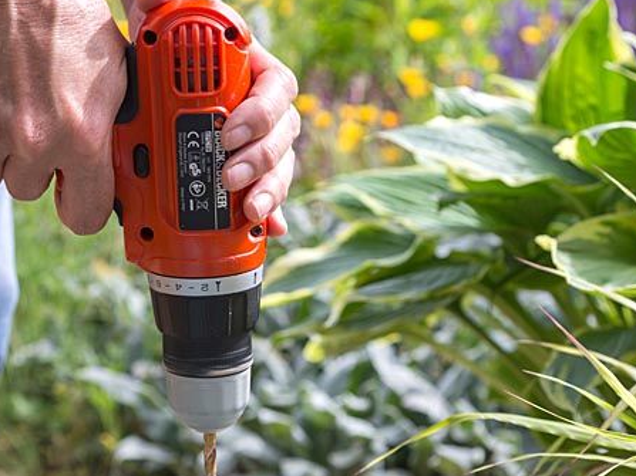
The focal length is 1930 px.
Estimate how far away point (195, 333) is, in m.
0.753
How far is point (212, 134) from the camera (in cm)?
73.7
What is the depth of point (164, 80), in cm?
73.3
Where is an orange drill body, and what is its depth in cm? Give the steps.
Location: (185, 145)
Endpoints: (182, 276), (185, 0)
Size in pixels = √((185 − 182)² + (276 − 0)²) = 276 px
Physical size ≈ 10.6 cm
Distance from the camera = focal length × physical size ÷ size in pixels = 1930 × 10.6 ÷ 276 = 74.1 cm
